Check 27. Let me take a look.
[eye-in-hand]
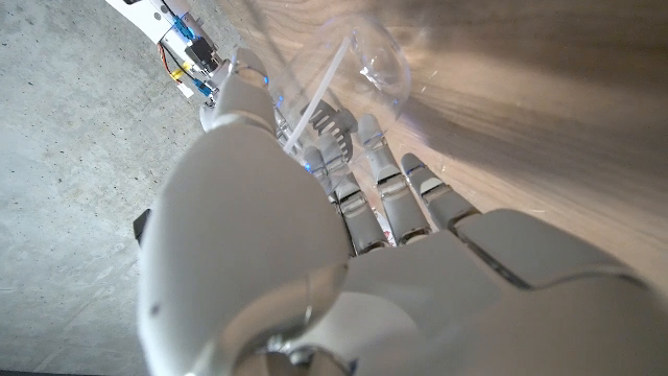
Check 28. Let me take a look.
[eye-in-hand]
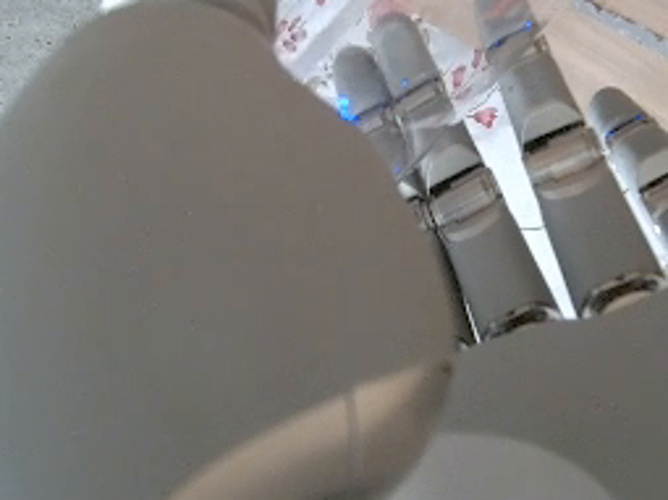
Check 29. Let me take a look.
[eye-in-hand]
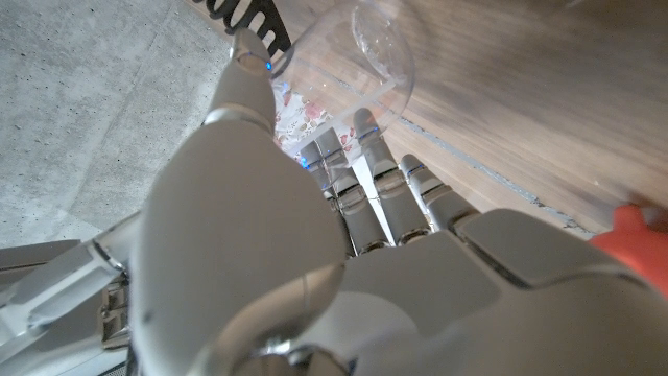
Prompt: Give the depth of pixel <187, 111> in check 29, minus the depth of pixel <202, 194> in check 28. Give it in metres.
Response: 0.747

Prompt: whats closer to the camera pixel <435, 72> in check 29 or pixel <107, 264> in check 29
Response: pixel <107, 264> in check 29

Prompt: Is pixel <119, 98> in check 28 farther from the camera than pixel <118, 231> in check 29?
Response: no

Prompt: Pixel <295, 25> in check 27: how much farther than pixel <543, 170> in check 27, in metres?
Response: 0.162

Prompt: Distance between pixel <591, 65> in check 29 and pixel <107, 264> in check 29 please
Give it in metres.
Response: 0.192

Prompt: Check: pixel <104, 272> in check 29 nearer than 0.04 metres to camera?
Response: no

